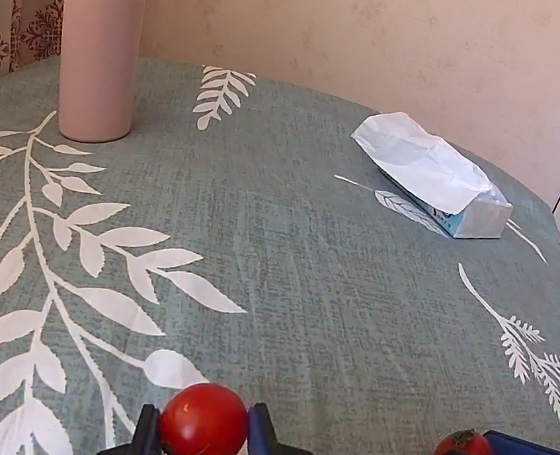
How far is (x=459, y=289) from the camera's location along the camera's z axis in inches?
11.06

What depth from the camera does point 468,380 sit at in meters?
0.206

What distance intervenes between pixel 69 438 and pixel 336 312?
149mm

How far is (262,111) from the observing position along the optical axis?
1.441ft

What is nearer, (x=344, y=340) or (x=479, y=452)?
(x=479, y=452)

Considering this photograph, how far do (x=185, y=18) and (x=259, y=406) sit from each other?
41.48 inches

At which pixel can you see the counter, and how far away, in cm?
(274, 246), 25.0 cm

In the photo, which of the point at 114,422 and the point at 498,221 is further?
the point at 498,221

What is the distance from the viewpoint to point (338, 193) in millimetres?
336

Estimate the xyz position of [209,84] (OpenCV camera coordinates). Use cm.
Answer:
(-7.6, -17.1, 45.6)

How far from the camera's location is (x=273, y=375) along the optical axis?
6.65 inches

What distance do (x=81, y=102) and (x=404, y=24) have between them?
0.975 meters

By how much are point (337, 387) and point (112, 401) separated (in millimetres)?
100

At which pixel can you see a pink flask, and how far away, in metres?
[102,47], 0.273 metres

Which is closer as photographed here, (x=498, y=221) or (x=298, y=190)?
(x=298, y=190)

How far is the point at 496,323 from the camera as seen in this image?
0.262m

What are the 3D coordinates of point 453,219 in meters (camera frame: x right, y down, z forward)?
(0.156, -0.014, 0.343)

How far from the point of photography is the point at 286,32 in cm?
98.9

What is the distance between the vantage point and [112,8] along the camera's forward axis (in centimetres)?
25.7
